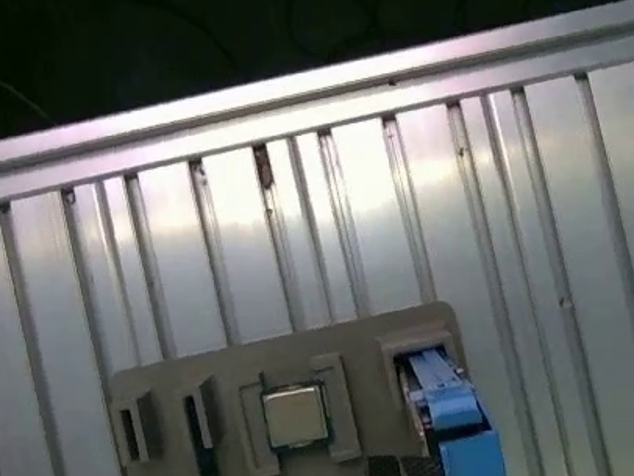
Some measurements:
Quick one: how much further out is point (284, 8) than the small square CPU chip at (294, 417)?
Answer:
88.4 cm
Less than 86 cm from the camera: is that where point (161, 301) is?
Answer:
Yes
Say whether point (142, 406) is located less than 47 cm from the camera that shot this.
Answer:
Yes
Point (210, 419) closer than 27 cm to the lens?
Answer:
No
